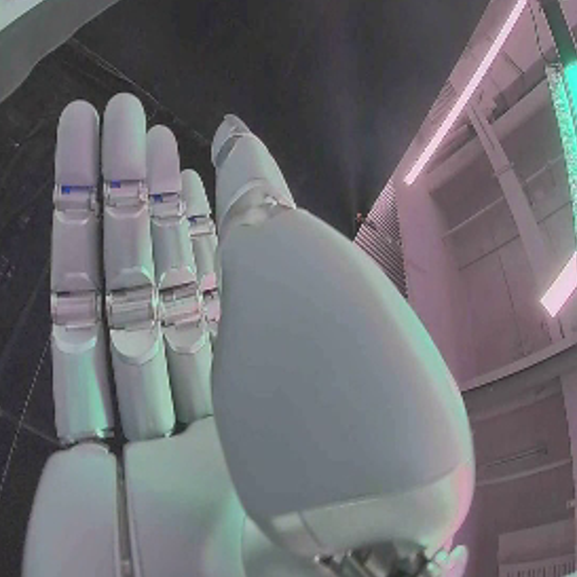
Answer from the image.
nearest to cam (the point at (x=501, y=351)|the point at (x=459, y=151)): point at (x=501, y=351)
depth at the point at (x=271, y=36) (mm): 820
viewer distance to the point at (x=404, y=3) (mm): 825
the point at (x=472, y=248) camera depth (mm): 2512
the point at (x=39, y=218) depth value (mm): 560
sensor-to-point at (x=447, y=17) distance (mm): 883
